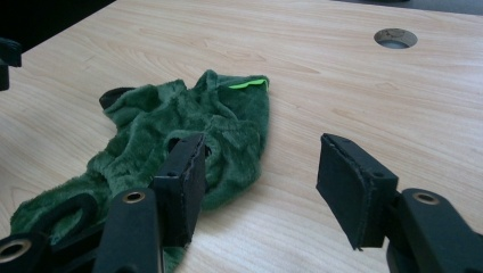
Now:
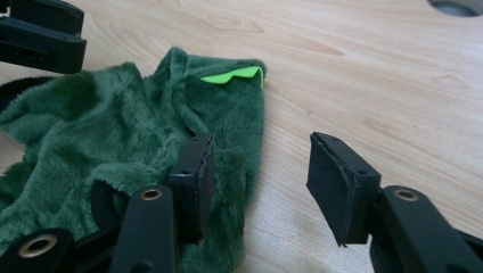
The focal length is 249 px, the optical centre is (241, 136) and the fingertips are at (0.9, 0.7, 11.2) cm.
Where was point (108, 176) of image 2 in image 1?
[180, 135]
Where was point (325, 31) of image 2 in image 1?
[307, 59]
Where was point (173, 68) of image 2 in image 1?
[209, 82]
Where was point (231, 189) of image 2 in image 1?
[252, 137]
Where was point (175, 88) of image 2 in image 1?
[211, 93]
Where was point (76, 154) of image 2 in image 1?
[154, 129]
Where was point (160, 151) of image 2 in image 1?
[206, 126]
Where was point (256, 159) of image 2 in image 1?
[265, 129]
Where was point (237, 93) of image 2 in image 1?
[252, 93]
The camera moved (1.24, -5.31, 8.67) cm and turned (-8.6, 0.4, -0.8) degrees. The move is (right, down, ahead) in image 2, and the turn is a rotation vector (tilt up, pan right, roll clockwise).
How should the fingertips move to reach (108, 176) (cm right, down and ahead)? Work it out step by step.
Match in image 1: (180, 135)
Lens distortion: small
With the camera's turn undone = (180, 135) rotated by (8.6, -0.4, 0.8) degrees = (178, 96)
Parallax in y = 96 - 176 = -80 px
Pixels from centre = 96 - 136 = -40 px
Depth = (focal length * move down - pixels from centre * move ahead) / parallax = (249 * (-5.31) - (-40) * 8.67) / (-80) = (-1322.19 - (-346.8)) / (-80) = -975.39 / (-80) = 12.2 cm
Right of the camera = (x - centre x) * depth / focal length = (108 - 241) * 12.2 / 249 = -6.5 cm
Down from the camera = (y - centre y) * depth / focal length = (176 - 136) * 12.2 / 249 = 2.0 cm
From the fingertips = (right, down, depth) - fingertips = (-6.5, 2.0, 12.2) - (0.9, 0.7, 11.2) = (-7.4, 1.3, 1.0) cm
Between the fingers? no
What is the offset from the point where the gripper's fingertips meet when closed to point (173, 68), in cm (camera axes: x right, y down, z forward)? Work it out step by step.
Match in image 1: (209, 82)
Lens distortion: small
With the camera's turn undone = (209, 82) rotated by (8.6, -0.4, 0.8) degrees = (207, 41)
Parallax in x = 207 - 173 = 34 px
Pixels from centre = 207 - 241 = -34 px
Depth = (focal length * move right - pixels from centre * move ahead) / parallax = (249 * 1.24 - (-34) * 8.67) / 34 = (308.76 - (-294.78)) / 34 = 603.54 / 34 = 17.8 cm
Right of the camera = (x - centre x) * depth / focal length = (173 - 241) * 17.8 / 249 = -4.9 cm
Down from the camera = (y - centre y) * depth / focal length = (68 - 136) * 17.8 / 249 = -4.9 cm
From the fingertips = (right, down, depth) - fingertips = (-4.9, -4.9, 17.8) - (0.9, 0.7, 11.2) = (-5.8, -5.6, 6.6) cm
Between the fingers? no
